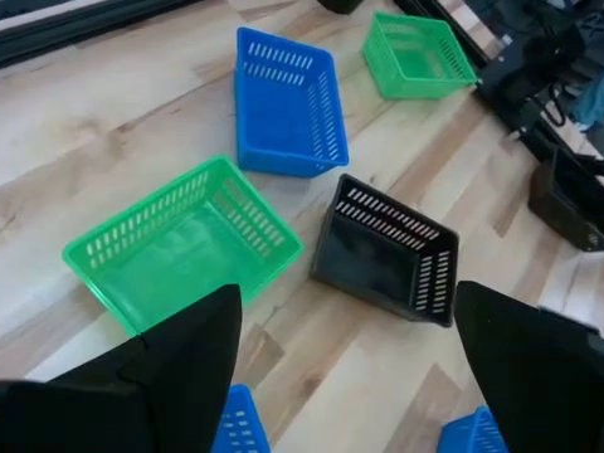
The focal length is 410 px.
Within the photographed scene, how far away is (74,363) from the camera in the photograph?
1.000 feet

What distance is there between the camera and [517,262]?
57.4 cm

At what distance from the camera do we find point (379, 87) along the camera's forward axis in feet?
1.906

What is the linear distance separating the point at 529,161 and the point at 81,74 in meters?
0.671

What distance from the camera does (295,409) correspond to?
1.184 ft

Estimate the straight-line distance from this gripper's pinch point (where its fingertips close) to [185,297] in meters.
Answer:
0.275

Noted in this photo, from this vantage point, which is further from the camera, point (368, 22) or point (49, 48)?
point (368, 22)

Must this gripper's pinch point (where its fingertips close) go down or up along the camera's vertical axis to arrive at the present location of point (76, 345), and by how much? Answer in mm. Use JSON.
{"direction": "down", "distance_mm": 70}

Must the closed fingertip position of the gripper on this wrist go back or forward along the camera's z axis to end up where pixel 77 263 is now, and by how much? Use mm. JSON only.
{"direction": "forward", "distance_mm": 181}

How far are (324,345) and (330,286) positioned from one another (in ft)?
0.202

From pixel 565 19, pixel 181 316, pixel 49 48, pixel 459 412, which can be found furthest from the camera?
pixel 565 19

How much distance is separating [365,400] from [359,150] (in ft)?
0.975

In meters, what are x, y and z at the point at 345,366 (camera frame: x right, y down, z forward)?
(0.043, 0.138, 0.397)

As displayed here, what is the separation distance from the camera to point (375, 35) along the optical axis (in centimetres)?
56.3

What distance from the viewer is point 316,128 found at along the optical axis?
0.483 m

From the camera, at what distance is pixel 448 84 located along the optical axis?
1.912 feet

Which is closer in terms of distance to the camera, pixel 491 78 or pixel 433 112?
pixel 433 112

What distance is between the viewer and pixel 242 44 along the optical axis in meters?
0.425

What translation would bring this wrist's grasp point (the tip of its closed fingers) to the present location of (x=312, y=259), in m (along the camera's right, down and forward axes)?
(-0.001, 0.014, 0.314)

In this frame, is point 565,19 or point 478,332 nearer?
point 478,332

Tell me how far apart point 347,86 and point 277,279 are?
0.305 meters

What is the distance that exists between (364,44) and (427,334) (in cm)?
41.4

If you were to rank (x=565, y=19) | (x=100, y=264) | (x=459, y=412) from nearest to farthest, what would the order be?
(x=100, y=264)
(x=459, y=412)
(x=565, y=19)

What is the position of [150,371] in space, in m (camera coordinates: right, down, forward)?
(-0.023, 0.022, 0.062)

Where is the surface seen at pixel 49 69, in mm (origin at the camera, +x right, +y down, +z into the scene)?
(-236, -146, 383)

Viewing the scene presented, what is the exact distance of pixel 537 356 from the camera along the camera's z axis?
0.071 m

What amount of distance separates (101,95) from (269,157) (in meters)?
0.173
